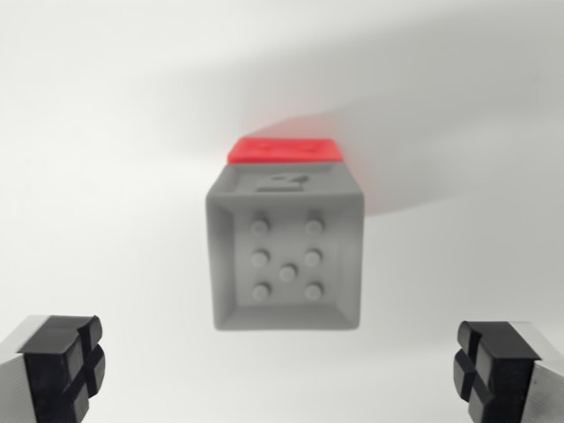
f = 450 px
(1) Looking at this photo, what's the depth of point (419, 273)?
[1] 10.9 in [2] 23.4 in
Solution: 1
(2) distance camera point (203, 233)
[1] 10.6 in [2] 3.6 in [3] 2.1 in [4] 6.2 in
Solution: 1
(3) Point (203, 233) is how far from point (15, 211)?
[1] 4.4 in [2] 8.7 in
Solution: 1
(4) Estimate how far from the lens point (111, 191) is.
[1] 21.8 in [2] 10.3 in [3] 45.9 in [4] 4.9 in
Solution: 2
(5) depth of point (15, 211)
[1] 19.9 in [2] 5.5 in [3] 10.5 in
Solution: 3
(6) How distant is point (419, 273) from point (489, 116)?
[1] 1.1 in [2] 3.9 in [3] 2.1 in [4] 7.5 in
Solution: 2
